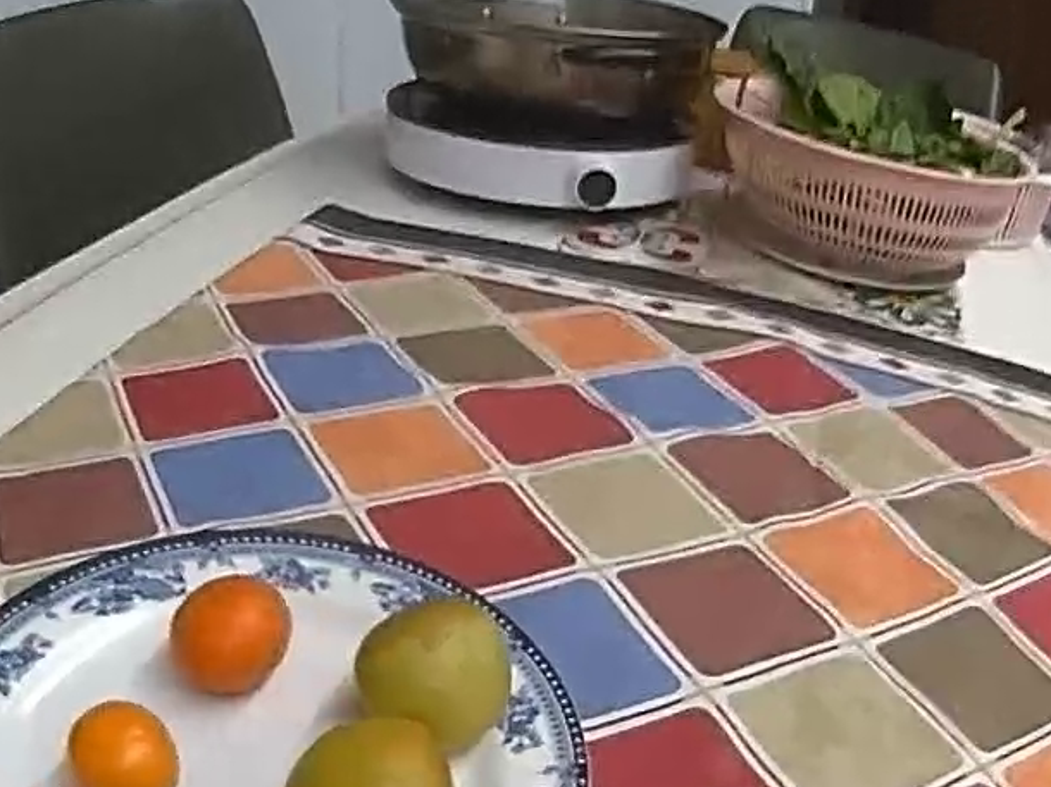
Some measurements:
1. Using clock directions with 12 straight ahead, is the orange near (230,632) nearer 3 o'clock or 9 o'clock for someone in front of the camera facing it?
3 o'clock.
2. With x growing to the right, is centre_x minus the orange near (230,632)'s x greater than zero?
Yes.
